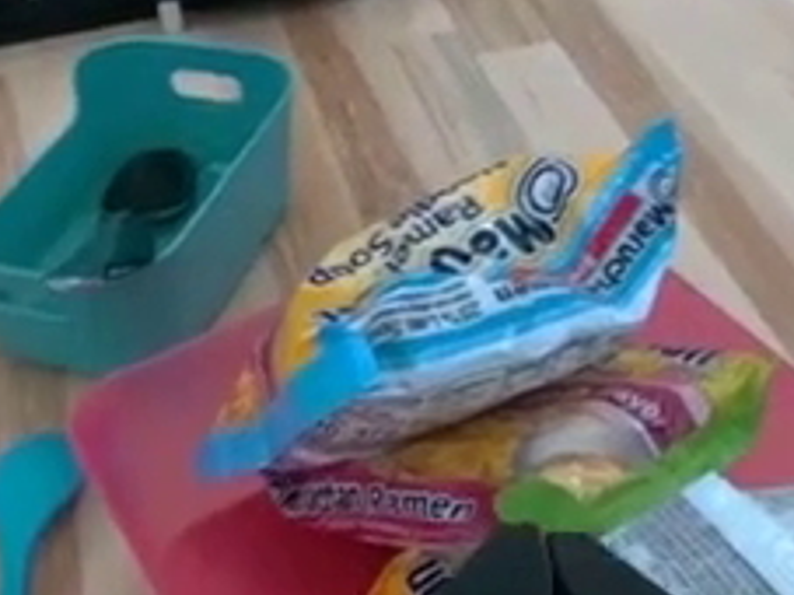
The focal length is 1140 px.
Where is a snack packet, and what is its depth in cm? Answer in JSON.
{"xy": [491, 288], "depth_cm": 28.6}
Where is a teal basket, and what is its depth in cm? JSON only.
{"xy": [173, 96], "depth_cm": 50.4}
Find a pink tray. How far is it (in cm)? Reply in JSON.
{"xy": [257, 586], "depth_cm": 35.9}
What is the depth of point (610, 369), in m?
0.327
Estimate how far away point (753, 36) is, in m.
0.591
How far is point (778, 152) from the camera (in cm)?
51.6
